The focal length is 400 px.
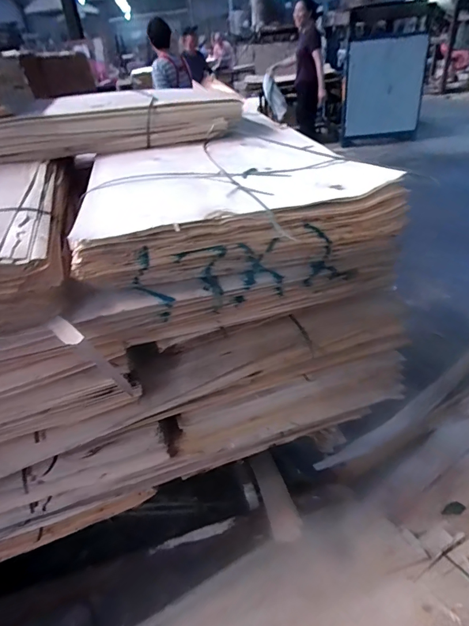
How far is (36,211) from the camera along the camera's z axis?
0.837 metres

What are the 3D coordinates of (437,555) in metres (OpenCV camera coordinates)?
(0.607, 0.726, 1.193)

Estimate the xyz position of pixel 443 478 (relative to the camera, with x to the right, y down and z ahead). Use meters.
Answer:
(0.738, 0.582, 1.403)

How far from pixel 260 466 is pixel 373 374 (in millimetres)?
528

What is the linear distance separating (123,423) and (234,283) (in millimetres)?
393

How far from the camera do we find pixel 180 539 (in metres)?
1.117

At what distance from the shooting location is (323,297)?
937mm

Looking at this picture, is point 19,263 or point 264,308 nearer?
point 19,263

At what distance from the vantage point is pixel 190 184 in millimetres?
929

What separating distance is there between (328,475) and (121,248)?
1.187m

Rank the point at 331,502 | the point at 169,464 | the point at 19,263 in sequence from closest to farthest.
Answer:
the point at 19,263 < the point at 169,464 < the point at 331,502

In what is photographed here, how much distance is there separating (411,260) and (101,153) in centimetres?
222.5

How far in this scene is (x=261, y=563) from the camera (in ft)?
3.795

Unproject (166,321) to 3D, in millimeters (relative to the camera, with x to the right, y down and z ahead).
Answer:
(-137, 17, 802)

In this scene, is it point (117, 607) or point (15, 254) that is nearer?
point (15, 254)

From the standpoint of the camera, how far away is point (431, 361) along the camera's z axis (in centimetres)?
190.6

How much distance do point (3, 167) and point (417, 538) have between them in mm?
1636

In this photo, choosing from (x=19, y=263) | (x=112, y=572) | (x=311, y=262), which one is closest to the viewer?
(x=19, y=263)

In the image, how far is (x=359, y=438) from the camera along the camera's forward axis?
5.230ft

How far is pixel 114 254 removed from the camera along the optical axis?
2.365 ft

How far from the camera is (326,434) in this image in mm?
1332

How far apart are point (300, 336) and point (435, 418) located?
1.000m
